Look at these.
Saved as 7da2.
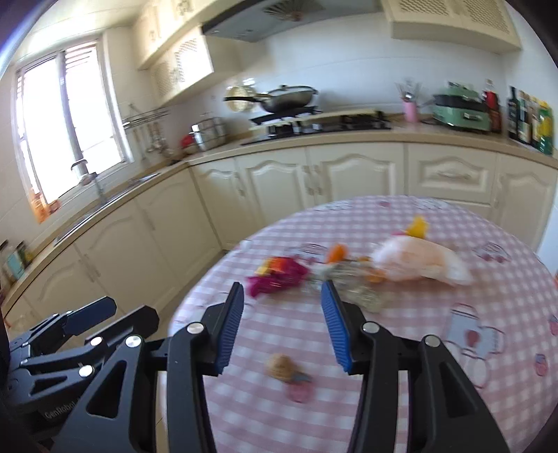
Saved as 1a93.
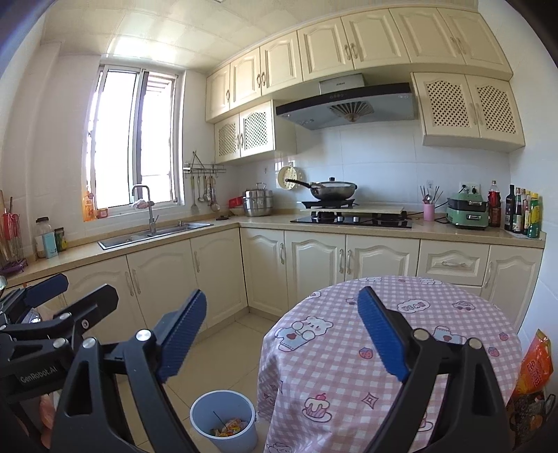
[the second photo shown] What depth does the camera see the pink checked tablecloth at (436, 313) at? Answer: About 38.5 centimetres from the camera.
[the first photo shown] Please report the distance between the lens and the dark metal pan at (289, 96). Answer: Looks like 94.7 centimetres.
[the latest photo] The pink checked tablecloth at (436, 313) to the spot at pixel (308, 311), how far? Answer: Straight line: 31.8 centimetres.
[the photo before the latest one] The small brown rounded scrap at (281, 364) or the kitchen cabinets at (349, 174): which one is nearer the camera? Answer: the small brown rounded scrap
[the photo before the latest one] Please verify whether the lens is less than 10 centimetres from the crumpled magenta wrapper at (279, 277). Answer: No
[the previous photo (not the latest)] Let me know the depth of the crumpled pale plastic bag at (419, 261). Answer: Somewhere near 18.8 centimetres.
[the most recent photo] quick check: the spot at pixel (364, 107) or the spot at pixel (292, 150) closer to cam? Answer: Going with the spot at pixel (364, 107).
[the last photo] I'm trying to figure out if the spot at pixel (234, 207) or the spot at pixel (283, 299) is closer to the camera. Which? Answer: The spot at pixel (283, 299) is closest.
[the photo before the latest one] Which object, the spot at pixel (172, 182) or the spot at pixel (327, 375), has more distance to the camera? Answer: The spot at pixel (172, 182) is deeper.
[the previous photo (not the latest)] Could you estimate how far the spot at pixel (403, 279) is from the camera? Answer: 20.9 centimetres.
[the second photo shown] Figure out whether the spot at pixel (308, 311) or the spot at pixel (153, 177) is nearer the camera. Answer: Pretty sure it's the spot at pixel (308, 311).
